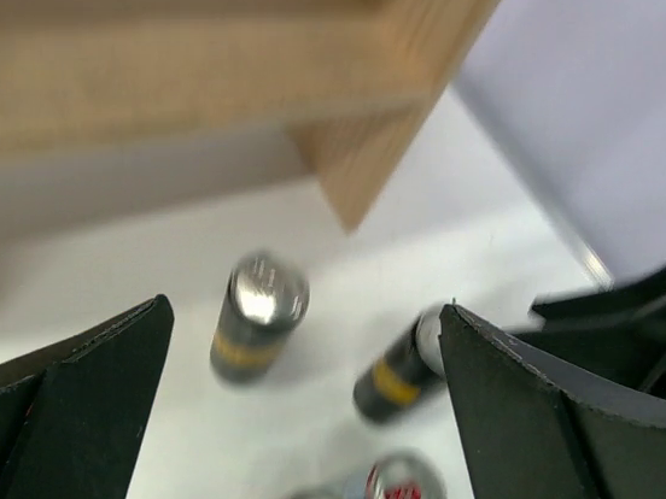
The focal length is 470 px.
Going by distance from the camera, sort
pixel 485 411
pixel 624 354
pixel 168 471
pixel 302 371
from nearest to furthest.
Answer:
1. pixel 485 411
2. pixel 624 354
3. pixel 168 471
4. pixel 302 371

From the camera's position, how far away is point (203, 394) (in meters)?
0.411

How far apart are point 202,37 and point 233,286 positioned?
0.178 m

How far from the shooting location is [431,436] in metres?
0.459

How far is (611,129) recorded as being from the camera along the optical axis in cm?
67.4

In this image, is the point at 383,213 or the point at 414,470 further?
the point at 383,213

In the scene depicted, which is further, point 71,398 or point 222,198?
point 222,198

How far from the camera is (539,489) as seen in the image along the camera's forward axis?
81mm

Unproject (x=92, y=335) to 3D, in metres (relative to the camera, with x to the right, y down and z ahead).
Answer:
(-0.056, 0.020, 0.108)

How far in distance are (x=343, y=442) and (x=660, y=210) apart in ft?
1.766

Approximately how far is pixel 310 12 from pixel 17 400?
0.392 m

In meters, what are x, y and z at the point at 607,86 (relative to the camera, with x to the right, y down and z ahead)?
(0.384, -0.229, 0.665)

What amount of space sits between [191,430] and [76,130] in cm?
25.8

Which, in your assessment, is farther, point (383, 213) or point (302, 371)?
point (383, 213)

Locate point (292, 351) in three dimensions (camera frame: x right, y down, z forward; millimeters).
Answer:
(-40, 100, 460)

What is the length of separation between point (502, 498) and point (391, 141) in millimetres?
387

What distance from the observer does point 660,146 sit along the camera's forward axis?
0.628 meters

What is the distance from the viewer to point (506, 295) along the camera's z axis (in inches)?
23.23

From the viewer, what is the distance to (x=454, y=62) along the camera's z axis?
1.218 feet

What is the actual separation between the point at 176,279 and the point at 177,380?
0.101 metres

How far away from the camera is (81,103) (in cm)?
26.9

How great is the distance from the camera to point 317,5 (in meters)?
0.404

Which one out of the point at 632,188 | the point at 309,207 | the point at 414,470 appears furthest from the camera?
the point at 632,188
